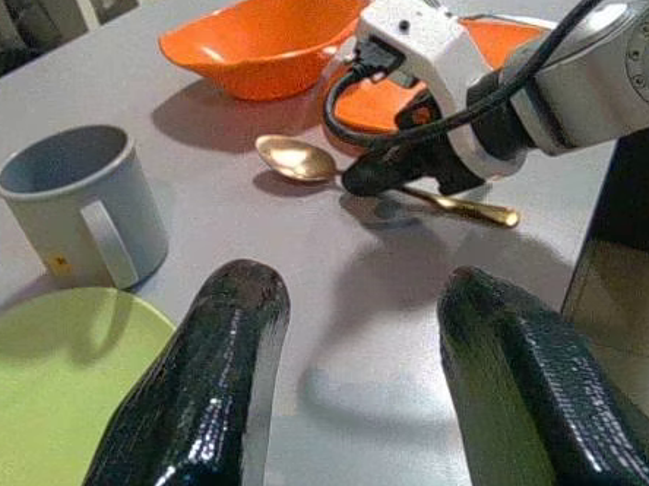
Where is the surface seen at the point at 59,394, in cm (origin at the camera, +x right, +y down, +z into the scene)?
(-13.2, 7.6, 29.5)

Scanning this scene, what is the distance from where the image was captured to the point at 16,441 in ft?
0.91

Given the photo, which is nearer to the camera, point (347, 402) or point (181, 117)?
point (347, 402)

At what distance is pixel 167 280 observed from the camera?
35.5cm

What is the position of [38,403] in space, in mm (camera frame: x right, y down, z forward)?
(-142, 80, 293)

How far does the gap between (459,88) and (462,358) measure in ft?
0.76

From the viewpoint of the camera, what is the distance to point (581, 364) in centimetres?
6.6

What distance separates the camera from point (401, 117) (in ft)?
1.09

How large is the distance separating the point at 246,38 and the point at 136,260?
321mm

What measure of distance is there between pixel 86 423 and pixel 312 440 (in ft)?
0.36

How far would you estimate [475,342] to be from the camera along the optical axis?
0.08 meters

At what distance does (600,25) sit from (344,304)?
17.6cm

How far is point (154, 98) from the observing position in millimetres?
575

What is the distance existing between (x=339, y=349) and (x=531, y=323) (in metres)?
0.23

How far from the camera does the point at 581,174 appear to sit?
0.37 meters

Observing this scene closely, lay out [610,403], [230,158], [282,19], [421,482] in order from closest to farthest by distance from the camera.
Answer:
[610,403] < [421,482] < [230,158] < [282,19]

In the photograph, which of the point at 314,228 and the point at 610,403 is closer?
the point at 610,403

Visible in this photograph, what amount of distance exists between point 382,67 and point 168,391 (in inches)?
10.09

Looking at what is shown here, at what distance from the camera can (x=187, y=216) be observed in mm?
406

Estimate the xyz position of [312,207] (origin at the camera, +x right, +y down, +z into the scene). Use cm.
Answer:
(-0.8, -2.3, 39.1)

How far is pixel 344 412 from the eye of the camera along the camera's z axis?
0.27 m

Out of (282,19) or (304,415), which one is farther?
(282,19)

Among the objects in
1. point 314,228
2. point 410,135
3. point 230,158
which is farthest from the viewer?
point 230,158
